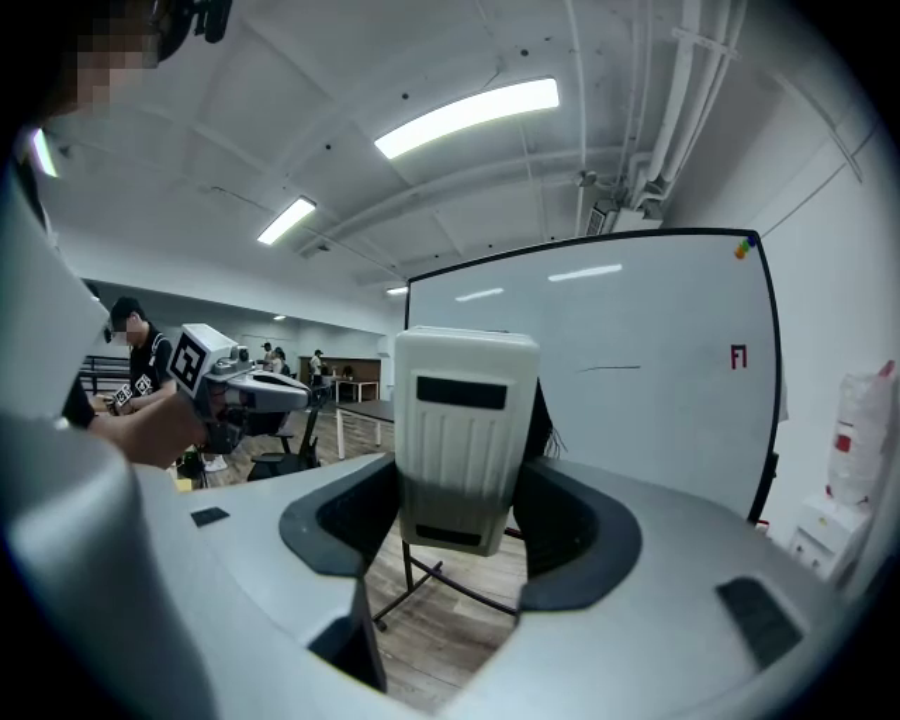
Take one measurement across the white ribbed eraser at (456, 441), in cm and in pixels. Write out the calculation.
Real size ≈ 5.1 cm
Opposite edges: (395, 436), (523, 447)
Size in the image = √((523 - 395)² + (447 - 436)²) = 128 px
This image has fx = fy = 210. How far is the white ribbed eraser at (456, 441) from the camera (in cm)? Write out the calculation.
Distance from the camera = focal length × real size / size in the image = 210 × 5.1 / 128 = 8.4 cm
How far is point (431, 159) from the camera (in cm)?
192.8
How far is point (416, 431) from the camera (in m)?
0.079
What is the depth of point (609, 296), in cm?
46.6
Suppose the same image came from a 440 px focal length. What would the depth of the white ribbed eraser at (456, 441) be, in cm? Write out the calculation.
Distance from the camera = focal length × real size / size in the image = 440 × 5.1 / 128 = 17.5 cm
